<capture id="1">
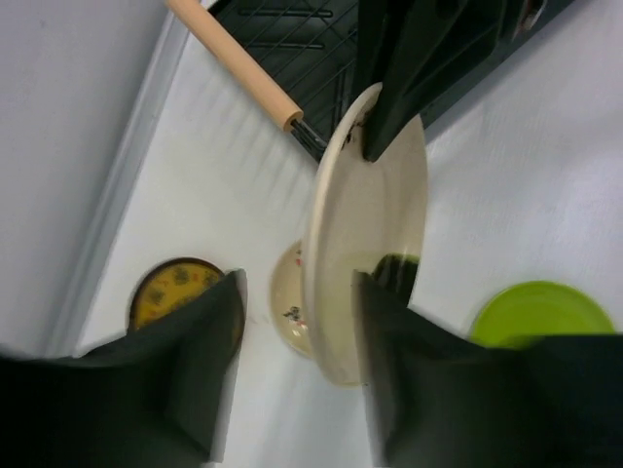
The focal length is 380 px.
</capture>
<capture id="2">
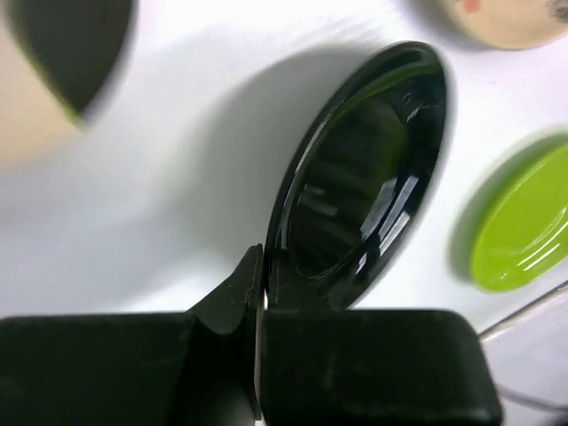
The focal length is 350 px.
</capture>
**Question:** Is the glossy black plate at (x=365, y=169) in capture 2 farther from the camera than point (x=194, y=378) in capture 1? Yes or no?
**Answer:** yes

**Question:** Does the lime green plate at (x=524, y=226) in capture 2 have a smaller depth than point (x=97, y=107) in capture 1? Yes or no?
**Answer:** yes

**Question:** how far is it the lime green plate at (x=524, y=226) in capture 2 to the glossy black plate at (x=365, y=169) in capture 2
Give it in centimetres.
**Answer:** approx. 20.1 cm

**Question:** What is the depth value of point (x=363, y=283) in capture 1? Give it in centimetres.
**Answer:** approx. 13.1 cm

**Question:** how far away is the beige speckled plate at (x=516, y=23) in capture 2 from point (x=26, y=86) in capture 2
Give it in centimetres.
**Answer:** approx. 23.7 cm

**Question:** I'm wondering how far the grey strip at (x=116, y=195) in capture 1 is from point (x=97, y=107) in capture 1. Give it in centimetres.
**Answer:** approx. 11.8 cm

